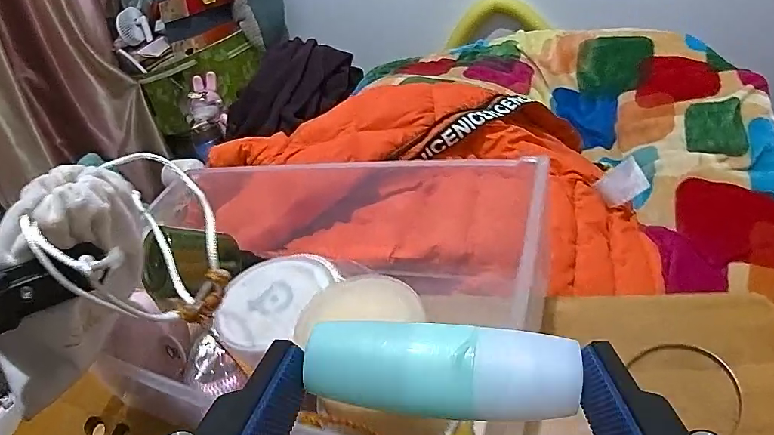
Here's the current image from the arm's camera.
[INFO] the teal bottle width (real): 22 mm.
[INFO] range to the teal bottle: 101 mm.
